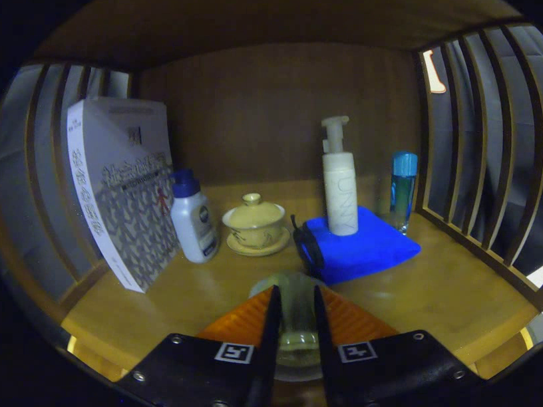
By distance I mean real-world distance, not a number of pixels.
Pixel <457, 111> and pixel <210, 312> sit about 41.8 cm from each other.
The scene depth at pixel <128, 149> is 20.7 cm.
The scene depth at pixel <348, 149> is 33.4 cm.
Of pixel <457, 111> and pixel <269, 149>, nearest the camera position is pixel <457, 111>.
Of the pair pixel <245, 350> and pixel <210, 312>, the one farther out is pixel <210, 312>.
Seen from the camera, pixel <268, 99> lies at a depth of 31.1 cm.
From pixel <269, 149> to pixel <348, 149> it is 13.1 cm.
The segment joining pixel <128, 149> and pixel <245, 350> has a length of 25.0 cm.
